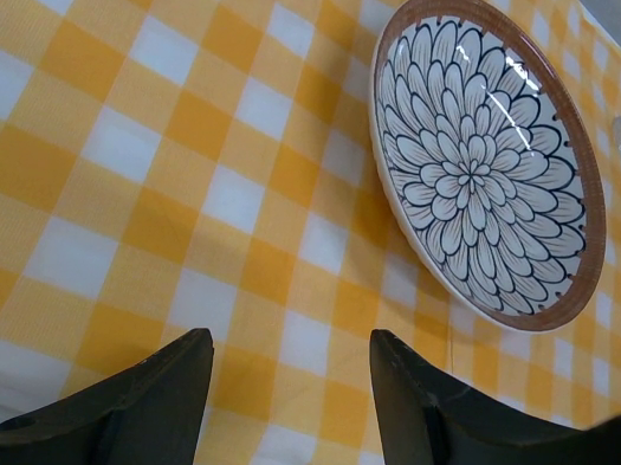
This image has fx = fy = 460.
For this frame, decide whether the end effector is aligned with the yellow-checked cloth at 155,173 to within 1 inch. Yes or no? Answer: no
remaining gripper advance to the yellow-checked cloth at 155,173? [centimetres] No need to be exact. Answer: 7 centimetres
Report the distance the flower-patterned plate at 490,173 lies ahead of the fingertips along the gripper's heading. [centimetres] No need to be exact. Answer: 17 centimetres
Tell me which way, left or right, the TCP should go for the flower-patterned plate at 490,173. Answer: right
